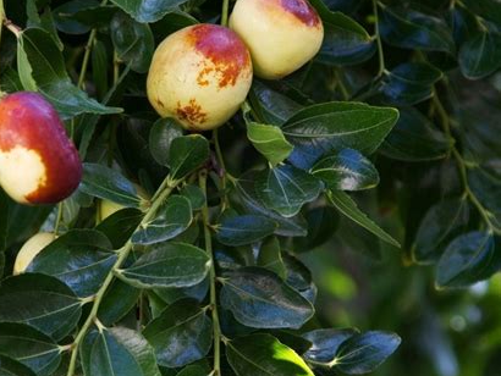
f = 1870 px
Input: The ripe fruit with red blush seen at [32, 150] — depth?
A) 533 mm
B) 292 mm
Output: A)
